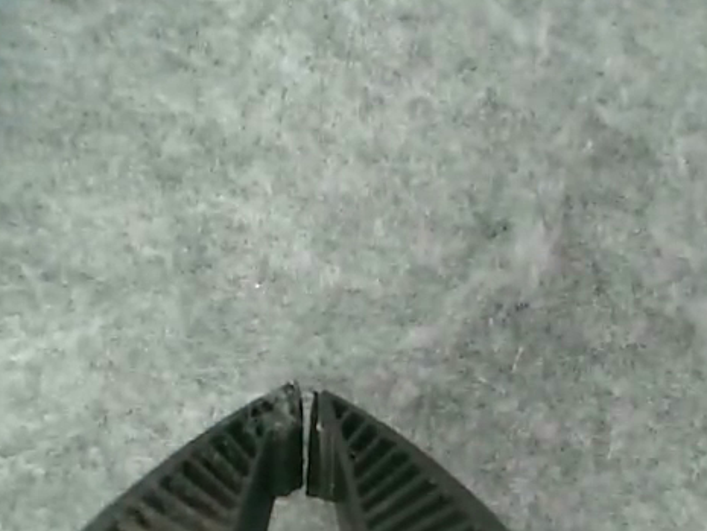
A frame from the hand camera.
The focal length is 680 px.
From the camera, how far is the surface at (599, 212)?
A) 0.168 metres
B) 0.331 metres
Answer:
A
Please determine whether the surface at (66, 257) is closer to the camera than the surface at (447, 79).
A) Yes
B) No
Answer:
A
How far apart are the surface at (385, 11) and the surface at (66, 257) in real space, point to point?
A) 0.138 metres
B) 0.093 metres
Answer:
B
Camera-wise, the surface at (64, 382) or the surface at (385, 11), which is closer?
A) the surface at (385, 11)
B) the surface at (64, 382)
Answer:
B
